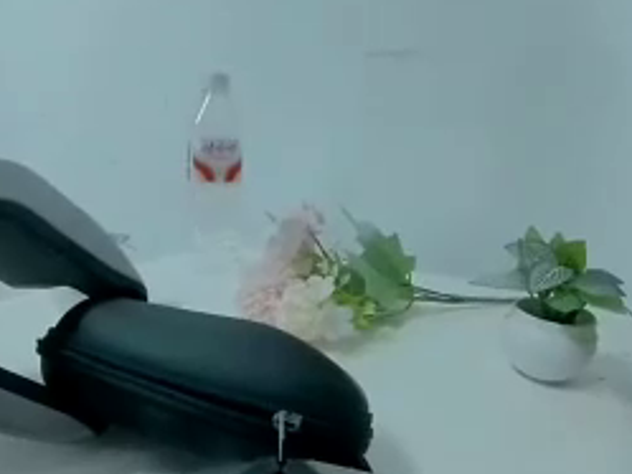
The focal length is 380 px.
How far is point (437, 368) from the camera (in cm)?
23.5
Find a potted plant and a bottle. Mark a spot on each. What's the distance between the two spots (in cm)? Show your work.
Potted plant: at (549, 335), depth: about 19.5 cm
Bottle: at (217, 138), depth: about 38.5 cm
Gap in the image plane: about 29.0 cm
Depth gap = 38.5 - 19.5 = 19.0 cm
Total distance = sqrt(gap in the image plane^2 + depth gap^2) = sqrt(29.0^2 + 19.0^2) = 34.7 cm
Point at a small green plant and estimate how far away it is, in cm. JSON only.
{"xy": [554, 277], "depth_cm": 19.2}
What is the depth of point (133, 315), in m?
0.155
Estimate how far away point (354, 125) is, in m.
0.566
